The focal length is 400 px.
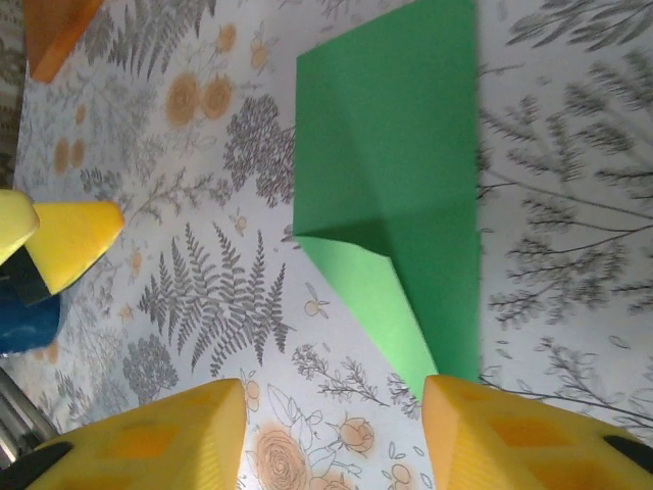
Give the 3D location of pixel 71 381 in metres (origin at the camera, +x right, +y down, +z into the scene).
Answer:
(-0.248, 0.131, 0.379)

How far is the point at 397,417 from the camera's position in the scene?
0.180 meters

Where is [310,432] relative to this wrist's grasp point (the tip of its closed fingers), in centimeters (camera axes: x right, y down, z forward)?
(-1.1, 6.3, 11.5)

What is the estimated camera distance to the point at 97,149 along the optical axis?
369 millimetres

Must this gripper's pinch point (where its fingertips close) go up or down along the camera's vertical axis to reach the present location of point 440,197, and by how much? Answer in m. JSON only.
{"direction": "up", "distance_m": 0.056}

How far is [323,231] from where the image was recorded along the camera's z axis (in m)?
0.209

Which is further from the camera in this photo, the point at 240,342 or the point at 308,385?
the point at 240,342

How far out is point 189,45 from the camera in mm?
289

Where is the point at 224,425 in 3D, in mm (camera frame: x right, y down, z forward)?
(-20, 35, 78)

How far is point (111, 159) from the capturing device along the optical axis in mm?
352

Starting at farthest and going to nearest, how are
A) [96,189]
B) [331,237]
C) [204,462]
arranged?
[96,189], [331,237], [204,462]

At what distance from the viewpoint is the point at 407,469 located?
0.176 metres

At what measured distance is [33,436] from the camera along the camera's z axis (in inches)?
16.85

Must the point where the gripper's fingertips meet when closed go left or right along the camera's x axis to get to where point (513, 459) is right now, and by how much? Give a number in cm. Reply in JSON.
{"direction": "right", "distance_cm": 2.6}

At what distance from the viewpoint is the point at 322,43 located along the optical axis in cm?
21.6

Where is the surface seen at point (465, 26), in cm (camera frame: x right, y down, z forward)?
(5.9, -9.4, 17.0)

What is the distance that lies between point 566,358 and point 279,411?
0.149 m

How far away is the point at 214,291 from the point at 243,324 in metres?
0.033

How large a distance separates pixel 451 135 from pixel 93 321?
1.138ft

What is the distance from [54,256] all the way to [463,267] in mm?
225

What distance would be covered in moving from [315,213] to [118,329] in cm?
22.4

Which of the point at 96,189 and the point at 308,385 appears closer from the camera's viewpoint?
the point at 308,385

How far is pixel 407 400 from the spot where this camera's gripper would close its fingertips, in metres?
0.097

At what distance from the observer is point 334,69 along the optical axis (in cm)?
21.0

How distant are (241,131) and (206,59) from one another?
0.069 metres

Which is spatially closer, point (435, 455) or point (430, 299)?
point (435, 455)

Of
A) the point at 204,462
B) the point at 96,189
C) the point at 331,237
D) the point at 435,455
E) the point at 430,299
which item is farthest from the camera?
the point at 96,189
